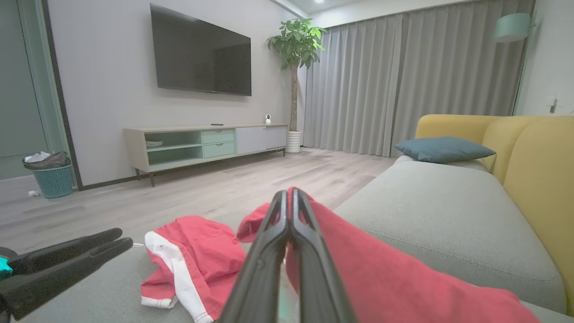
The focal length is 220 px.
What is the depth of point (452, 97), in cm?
294.9
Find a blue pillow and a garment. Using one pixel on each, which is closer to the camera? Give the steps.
Blue pillow: at (443, 149), depth ≈ 144.7 cm
Garment: at (196, 251), depth ≈ 37.4 cm
Depths: 37.4 < 144.7
Closer to the camera: garment
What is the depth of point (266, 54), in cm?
322.7
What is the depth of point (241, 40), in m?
2.751
